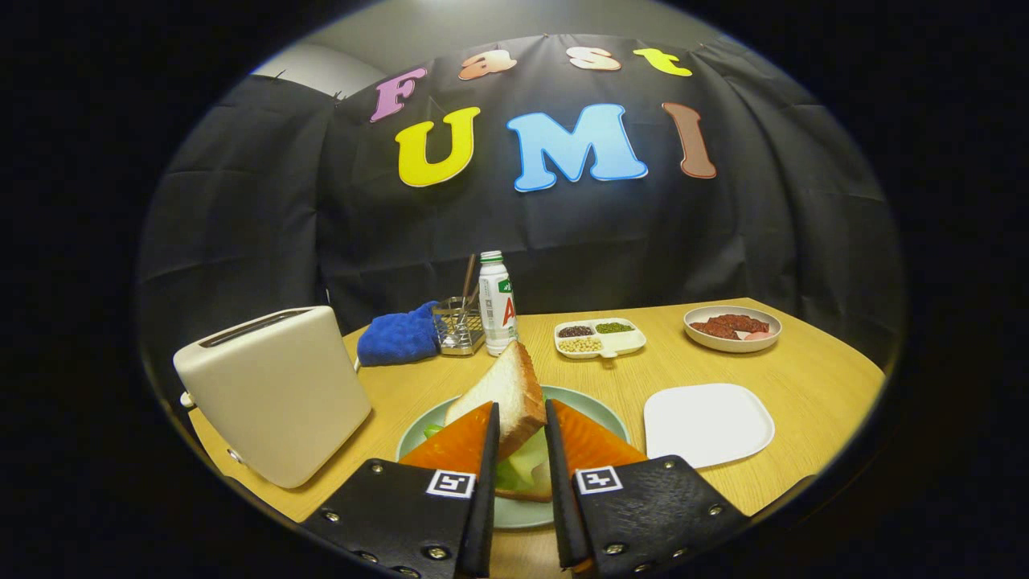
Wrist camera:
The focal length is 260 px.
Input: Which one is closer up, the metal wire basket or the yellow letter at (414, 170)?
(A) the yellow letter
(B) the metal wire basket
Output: B
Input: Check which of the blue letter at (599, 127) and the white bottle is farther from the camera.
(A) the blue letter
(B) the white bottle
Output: A
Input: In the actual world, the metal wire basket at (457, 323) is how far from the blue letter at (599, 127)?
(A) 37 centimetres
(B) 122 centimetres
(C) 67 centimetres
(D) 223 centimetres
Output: C
